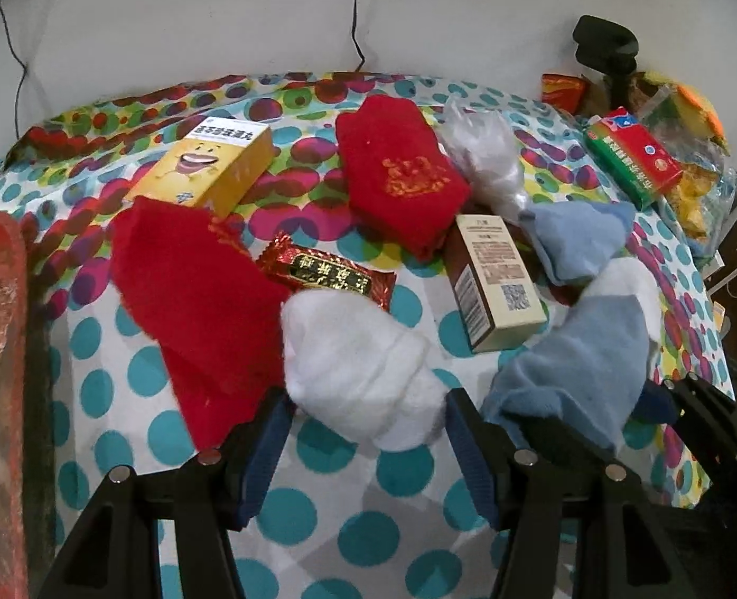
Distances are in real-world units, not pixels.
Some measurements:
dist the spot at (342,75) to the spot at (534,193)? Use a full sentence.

The spot at (342,75) and the spot at (534,193) sit about 0.22 metres from each other.

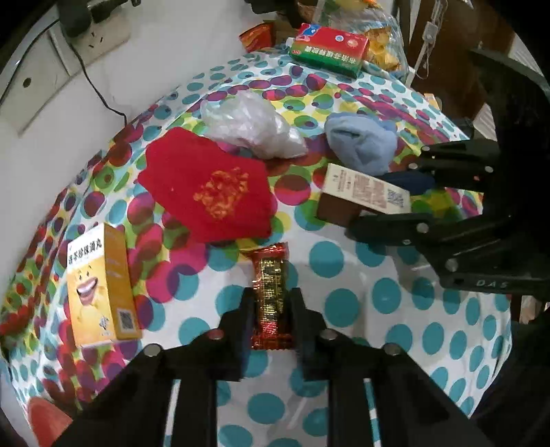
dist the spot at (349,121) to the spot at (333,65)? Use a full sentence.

The spot at (349,121) and the spot at (333,65) sit about 0.19 metres from each other.

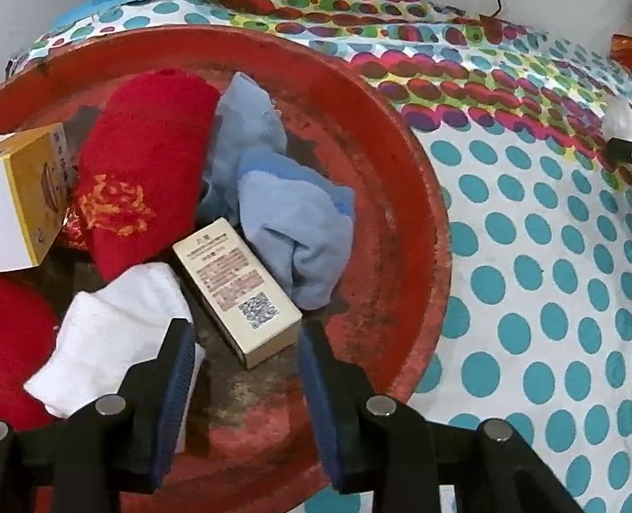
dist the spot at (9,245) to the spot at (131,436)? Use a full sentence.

The spot at (9,245) and the spot at (131,436) sit about 0.12 metres from each other.

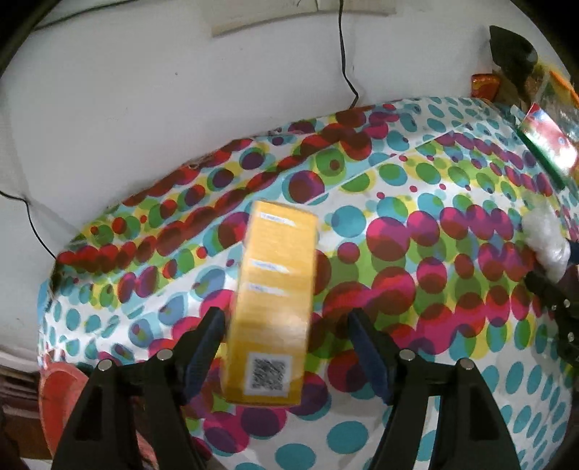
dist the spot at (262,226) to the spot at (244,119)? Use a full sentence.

The spot at (262,226) and the spot at (244,119) sit about 0.14 metres from each other.

